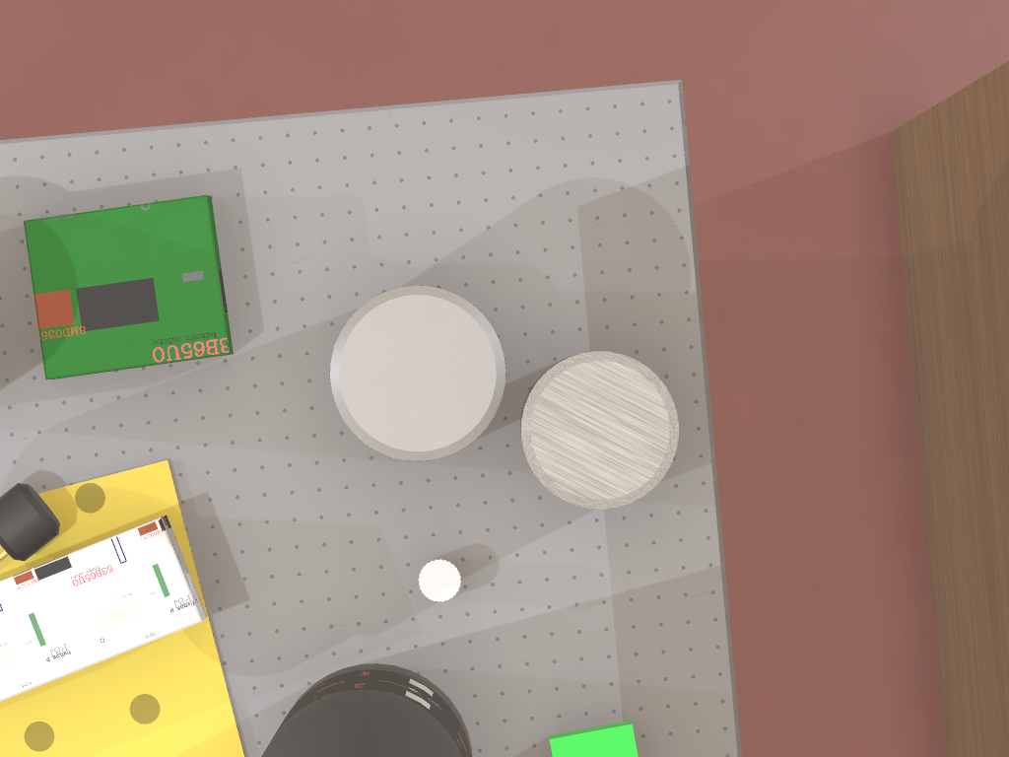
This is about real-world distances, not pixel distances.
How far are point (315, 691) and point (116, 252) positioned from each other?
0.710 ft

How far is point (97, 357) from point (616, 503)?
25.1cm

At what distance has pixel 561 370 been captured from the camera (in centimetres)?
182.0

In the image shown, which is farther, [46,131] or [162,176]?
[46,131]

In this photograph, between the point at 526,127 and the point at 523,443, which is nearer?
the point at 523,443

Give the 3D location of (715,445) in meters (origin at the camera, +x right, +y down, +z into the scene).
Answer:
(0.138, 0.043, 2.849)

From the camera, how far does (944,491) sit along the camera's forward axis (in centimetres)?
270.9

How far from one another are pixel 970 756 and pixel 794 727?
0.18 meters

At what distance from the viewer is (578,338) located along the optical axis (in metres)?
1.94

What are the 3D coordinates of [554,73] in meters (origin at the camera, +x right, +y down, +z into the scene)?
(0.033, -0.199, 2.849)

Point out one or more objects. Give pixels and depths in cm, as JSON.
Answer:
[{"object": "cap", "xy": [439, 579], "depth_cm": 191.5}]

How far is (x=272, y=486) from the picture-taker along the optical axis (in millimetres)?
1941

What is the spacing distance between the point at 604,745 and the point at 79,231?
0.32 meters

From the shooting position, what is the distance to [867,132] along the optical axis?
2849mm

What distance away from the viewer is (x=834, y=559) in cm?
285.0

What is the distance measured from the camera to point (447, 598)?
1.92 m

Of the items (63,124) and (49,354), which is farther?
(63,124)

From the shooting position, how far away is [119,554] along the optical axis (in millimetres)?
1902
